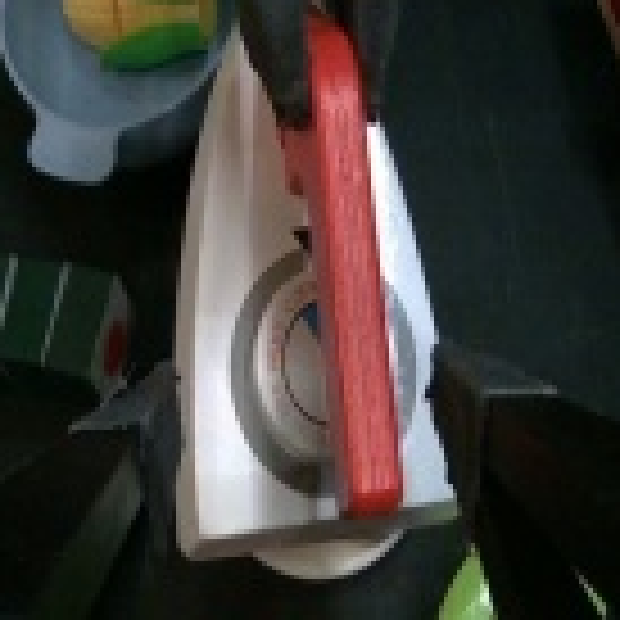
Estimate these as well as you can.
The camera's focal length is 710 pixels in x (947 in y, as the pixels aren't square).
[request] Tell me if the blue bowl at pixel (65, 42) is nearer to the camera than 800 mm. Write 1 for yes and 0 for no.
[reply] 1
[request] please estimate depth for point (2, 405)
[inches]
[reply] About 12.9 in.
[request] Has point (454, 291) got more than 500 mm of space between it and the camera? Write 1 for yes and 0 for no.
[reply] 0
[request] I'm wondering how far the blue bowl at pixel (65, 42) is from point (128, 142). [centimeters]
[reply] About 8.9 cm.
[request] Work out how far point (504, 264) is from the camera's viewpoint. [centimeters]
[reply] About 34.1 cm.
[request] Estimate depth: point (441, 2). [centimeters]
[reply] About 39.1 cm.
